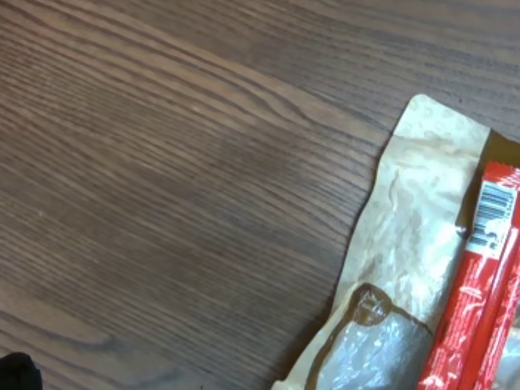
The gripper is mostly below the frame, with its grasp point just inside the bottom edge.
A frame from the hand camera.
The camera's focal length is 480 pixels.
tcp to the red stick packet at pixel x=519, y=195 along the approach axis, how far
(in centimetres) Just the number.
12.5
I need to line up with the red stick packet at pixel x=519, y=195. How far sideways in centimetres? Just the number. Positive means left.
-10.4
